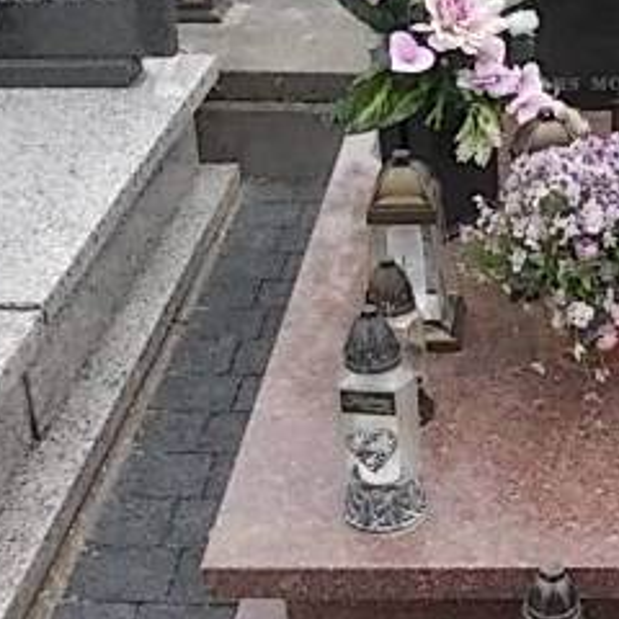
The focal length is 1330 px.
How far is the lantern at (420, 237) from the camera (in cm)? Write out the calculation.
Edges: (394, 150), (434, 350)
Physical span ≈ 33.8 cm
Apparent span = sqrt((434 - 394)^2 + (350 - 150)^2) = 204 px
Distance from the camera = focal length * physical span / apparent span = 1330 * 33.8 / 204 = 220.4 cm
